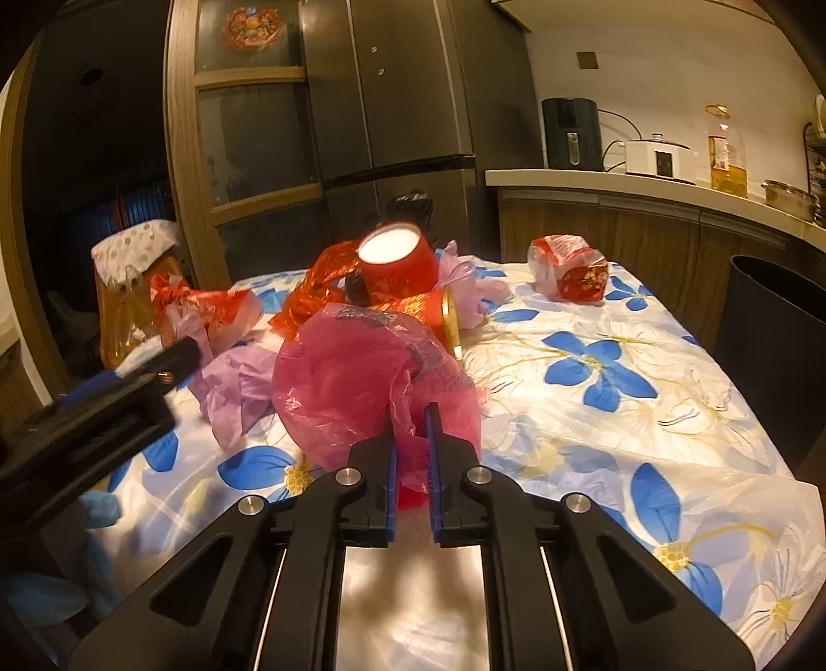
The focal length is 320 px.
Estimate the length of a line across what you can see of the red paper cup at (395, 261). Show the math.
True size ≈ 5.7 cm
Edge pixels: (362, 270), (432, 252)
Size in the image = √((432 − 362)² + (270 − 252)²) = 72 px
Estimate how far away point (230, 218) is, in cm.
101.6
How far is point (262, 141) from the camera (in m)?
1.038
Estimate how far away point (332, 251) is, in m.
0.261
